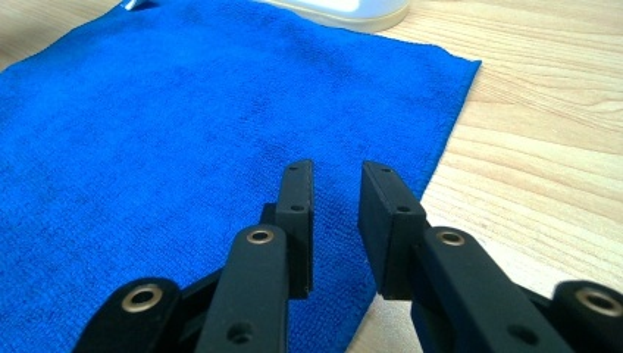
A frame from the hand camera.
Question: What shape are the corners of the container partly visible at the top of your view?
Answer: The visible corner is rounded.

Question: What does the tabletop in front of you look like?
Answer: It has a light, pale wood-grain surface.

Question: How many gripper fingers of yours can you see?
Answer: Two fingers

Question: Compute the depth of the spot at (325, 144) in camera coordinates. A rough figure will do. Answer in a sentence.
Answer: The distance between the camera and the spot at (325, 144) comes out to 162 mm.

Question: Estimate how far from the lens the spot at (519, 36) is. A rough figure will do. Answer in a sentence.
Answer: The picture puts the spot at (519, 36) at a depth of 204 mm.

